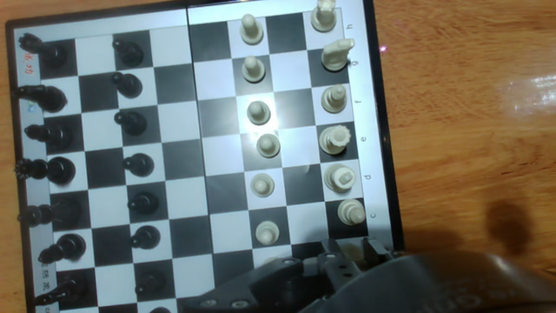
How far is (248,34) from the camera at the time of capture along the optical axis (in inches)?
8.86

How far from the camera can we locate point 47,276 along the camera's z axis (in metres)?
0.227

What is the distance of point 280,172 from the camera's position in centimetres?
23.0

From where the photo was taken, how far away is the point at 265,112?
0.743ft

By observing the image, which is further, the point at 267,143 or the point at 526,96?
the point at 526,96

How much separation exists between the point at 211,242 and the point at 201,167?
44 millimetres

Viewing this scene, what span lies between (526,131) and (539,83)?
32 mm

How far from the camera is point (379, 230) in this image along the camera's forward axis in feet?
0.749

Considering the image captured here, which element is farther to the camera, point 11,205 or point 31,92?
point 11,205

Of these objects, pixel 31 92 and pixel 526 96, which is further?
pixel 526 96

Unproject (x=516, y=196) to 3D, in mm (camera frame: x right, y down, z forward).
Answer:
(143, 23, 243)

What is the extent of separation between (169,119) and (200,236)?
71 millimetres

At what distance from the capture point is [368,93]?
9.14 inches

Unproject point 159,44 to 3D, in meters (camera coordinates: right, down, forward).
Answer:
(-0.074, -0.067, 0.234)

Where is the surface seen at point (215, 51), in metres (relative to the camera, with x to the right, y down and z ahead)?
(-0.041, -0.063, 0.234)

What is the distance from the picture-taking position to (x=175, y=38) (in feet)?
0.769

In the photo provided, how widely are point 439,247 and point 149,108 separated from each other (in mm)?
194

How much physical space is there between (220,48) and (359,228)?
13.4 centimetres

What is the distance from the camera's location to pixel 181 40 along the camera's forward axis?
9.22 inches

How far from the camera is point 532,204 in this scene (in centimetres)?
24.3

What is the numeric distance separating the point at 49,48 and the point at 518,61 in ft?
0.925
